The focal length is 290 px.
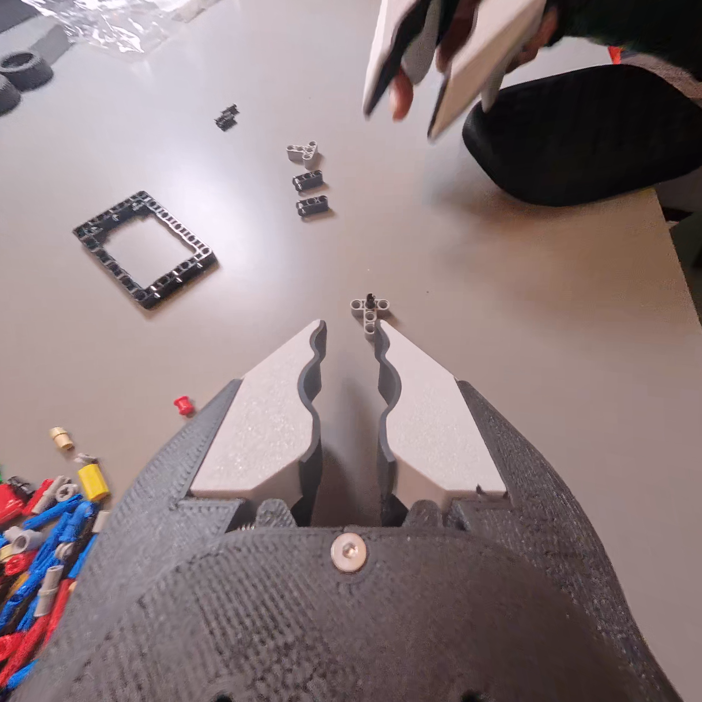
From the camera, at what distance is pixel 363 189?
22.7cm

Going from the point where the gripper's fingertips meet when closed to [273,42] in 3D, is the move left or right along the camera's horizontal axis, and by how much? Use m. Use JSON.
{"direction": "left", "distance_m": 0.084}

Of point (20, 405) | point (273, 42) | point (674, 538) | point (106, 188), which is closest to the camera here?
point (674, 538)

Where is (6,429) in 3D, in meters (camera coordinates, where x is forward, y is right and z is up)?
(0.155, -0.182, -0.041)

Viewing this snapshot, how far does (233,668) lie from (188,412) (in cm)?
13.6

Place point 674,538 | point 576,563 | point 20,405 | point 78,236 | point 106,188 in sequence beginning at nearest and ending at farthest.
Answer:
point 576,563, point 674,538, point 20,405, point 78,236, point 106,188

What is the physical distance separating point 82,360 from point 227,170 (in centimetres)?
17.5

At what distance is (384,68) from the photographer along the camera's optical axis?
0.493ft

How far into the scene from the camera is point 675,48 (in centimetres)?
22.0

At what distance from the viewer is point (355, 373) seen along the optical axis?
166mm

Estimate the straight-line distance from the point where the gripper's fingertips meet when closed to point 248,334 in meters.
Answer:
0.07

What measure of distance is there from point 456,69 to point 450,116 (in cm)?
1.7

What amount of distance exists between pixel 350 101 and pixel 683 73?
1.134ft

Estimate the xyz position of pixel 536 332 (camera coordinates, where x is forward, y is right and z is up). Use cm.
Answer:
(17.5, 11.0, 1.1)

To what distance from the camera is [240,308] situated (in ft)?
0.60

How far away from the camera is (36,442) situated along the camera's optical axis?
0.15 meters

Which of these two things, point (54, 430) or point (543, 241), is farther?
point (543, 241)

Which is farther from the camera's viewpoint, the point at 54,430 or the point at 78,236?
the point at 78,236

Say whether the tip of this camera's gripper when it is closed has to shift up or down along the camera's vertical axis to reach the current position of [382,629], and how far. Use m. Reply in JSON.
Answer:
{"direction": "down", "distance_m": 0.054}

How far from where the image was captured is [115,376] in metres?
0.17

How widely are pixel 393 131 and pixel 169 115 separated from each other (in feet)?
0.67

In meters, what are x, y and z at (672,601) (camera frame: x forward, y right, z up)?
(0.123, 0.134, -0.104)

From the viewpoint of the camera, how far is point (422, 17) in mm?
150

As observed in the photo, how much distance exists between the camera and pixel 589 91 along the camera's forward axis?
0.780 ft

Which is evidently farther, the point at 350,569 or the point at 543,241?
the point at 543,241

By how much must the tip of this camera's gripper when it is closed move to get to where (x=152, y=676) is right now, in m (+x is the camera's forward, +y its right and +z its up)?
(-0.115, -0.026, -0.056)

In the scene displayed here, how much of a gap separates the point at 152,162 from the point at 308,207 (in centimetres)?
14.7
